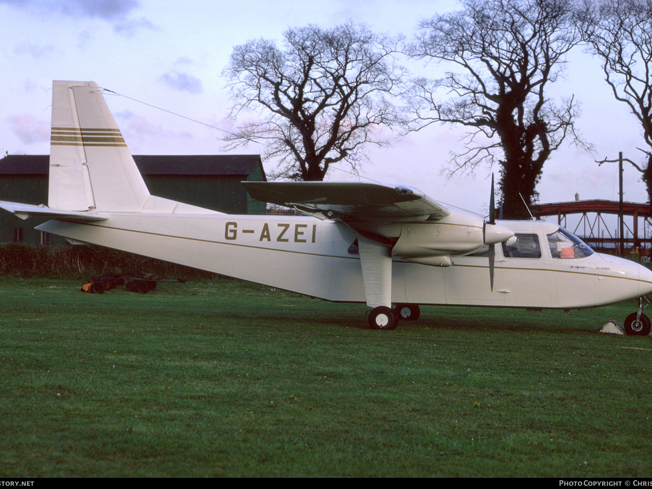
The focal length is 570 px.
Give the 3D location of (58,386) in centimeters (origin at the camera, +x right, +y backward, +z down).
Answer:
(-277, -592, 147)

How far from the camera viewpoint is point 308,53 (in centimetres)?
3839

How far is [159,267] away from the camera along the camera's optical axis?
29.5 meters

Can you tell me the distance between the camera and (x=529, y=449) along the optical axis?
14.4ft

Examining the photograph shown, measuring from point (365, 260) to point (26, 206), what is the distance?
743 centimetres

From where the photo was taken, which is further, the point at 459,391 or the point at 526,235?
the point at 526,235

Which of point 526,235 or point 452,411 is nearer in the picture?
point 452,411

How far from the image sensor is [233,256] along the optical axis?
1354 cm

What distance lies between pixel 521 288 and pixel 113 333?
8.60 metres

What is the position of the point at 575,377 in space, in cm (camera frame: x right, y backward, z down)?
(320, -728, 171)

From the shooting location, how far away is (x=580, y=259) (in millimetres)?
12747

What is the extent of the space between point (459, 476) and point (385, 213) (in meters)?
8.32

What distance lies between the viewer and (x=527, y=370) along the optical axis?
25.4 feet

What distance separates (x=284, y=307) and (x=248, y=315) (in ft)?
11.3

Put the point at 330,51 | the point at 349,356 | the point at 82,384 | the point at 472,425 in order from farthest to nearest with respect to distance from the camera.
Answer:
the point at 330,51
the point at 349,356
the point at 82,384
the point at 472,425

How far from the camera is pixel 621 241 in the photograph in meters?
34.4

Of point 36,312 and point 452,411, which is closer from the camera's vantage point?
point 452,411

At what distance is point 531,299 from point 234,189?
30.2 m

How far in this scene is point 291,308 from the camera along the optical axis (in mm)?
17810

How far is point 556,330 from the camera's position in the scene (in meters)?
13.3

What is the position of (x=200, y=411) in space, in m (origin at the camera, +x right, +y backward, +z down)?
(-1.15, -5.23, 1.53)

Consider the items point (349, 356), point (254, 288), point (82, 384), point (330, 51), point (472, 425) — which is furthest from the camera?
point (330, 51)

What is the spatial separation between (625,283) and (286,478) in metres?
11.1
